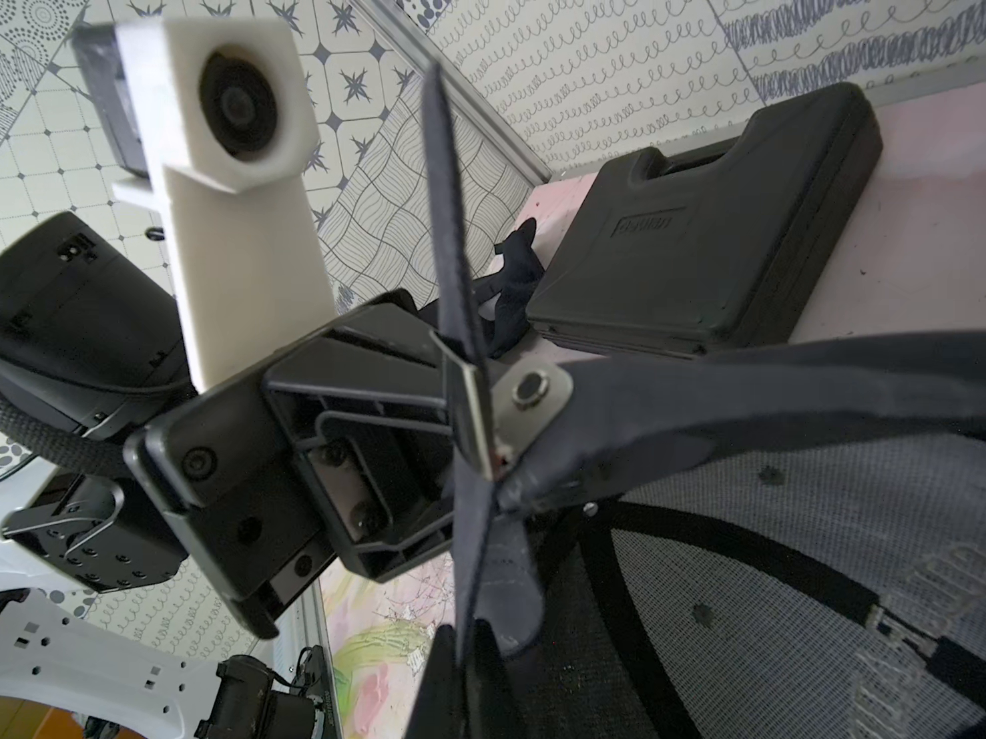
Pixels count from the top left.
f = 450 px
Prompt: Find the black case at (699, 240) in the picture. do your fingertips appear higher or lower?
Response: The fingertips are lower in the picture.

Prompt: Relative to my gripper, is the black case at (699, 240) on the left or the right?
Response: Right, no doubt.

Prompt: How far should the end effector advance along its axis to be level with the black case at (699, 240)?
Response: Around 27.4 centimetres forward.

